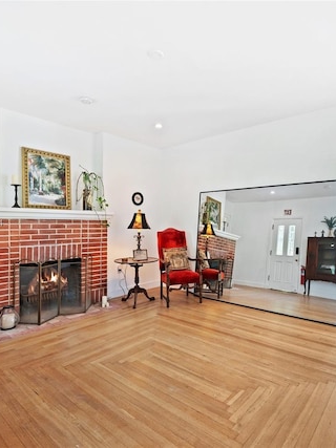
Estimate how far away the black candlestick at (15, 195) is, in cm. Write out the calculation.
Edge pixels: (15, 184), (15, 207)
Physical size ≈ 30.0 cm
Size in pixels = 207 − 184 = 23 px
Focal length ≈ 280 px
Distance from the camera = focal length × physical size / size in pixels = 280 × 30.0 / 23 = 365.2 cm
